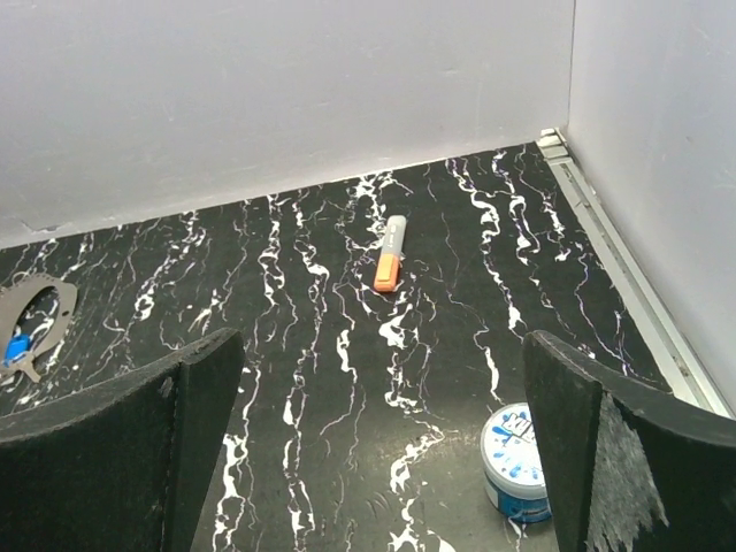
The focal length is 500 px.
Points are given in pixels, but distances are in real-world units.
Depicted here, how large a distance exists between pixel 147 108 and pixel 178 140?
53 millimetres

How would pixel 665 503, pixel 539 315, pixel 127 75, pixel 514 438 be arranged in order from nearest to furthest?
pixel 665 503
pixel 514 438
pixel 539 315
pixel 127 75

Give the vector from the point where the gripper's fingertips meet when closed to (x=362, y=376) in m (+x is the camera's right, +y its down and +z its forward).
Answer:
(-0.008, 0.079, 0.340)

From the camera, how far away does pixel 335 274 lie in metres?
0.594

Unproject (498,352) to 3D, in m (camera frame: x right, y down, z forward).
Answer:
(0.127, 0.074, 0.475)

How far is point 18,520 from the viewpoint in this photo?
0.065 metres

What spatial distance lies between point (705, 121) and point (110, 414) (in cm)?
45.2

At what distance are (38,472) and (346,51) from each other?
63.3 cm

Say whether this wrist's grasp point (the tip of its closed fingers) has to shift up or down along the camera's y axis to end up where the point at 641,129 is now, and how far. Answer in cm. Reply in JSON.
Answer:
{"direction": "up", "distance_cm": 16.8}

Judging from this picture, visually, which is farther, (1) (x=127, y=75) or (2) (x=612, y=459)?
(1) (x=127, y=75)

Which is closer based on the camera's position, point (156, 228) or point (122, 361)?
point (122, 361)

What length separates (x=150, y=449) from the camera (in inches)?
3.80

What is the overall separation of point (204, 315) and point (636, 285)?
0.478 metres

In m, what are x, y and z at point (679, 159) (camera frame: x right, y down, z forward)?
(0.278, -0.104, 0.424)

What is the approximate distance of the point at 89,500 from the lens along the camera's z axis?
79mm

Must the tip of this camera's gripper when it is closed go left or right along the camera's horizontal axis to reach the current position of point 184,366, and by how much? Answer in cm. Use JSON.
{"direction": "left", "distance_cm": 4.4}

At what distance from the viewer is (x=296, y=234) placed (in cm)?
66.1

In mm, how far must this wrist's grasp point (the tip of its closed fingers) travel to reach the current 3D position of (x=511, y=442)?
238

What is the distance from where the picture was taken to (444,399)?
453 mm

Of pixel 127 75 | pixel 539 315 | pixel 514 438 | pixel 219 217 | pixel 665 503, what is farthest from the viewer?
pixel 219 217

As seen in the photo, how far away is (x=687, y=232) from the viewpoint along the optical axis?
1.421ft

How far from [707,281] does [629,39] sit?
9.79 inches

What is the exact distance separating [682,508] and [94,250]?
79.1 cm

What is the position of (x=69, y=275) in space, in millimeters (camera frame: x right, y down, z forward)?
(-401, 0, 700)

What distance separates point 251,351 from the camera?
54.2 centimetres

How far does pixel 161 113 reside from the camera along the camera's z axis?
26.43 inches

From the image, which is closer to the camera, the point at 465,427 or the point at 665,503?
the point at 665,503
